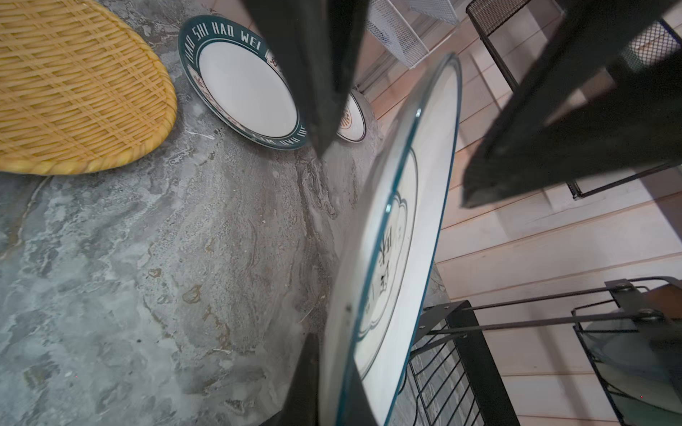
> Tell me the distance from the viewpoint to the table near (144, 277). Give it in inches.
7.0 inches
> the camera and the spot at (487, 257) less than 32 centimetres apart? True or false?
False
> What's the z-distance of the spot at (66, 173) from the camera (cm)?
14.9 centimetres
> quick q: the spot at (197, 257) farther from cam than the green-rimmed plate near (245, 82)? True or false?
False
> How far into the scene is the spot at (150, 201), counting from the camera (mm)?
198 millimetres
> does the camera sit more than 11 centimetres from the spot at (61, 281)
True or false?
True
